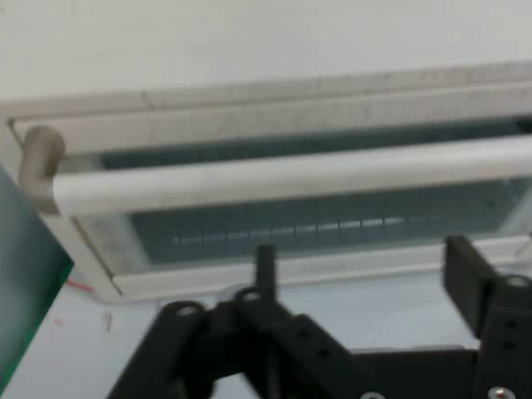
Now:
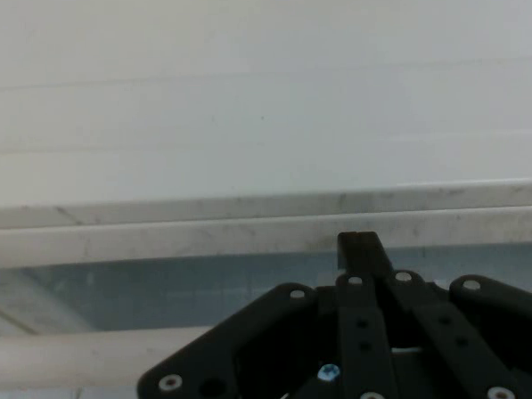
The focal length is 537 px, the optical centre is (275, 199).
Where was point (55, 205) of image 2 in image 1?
[141, 92]
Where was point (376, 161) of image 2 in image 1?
[339, 61]
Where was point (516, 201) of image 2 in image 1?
[426, 85]
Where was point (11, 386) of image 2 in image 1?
[113, 211]
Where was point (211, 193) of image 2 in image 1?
[238, 82]
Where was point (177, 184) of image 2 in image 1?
[216, 78]
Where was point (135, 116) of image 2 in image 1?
[183, 44]
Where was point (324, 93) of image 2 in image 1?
[304, 27]
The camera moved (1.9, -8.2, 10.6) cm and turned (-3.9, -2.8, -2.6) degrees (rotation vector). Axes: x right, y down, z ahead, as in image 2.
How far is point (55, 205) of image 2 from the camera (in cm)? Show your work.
Match in image 1: (141, 92)
Lens distortion: small
Corrected for the turn = (141, 92) rotated by (3.9, 2.8, 2.6) degrees = (172, 49)
Shift in y = 49 - 205 = -156 px
Pixels from centre = 49 - 199 = -150 px
Depth = (focal length * move down - pixels from centre * move ahead) / shift = (537 * (-8.2) - (-150) * 10.6) / (-156) = (-4403.4 - (-1590)) / (-156) = -2813.4 / (-156) = 18.0 cm
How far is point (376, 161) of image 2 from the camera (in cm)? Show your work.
Match in image 1: (339, 61)
Lens distortion: small
Corrected for the turn = (339, 61) rotated by (3.9, 2.8, 2.6) degrees = (375, 24)
Shift in y = 24 - 161 = -137 px
Pixels from centre = 24 - 199 = -175 px
Depth = (focal length * move down - pixels from centre * move ahead) / shift = (537 * (-8.2) - (-175) * 10.6) / (-137) = (-4403.4 - (-1855)) / (-137) = -2548.4 / (-137) = 18.6 cm
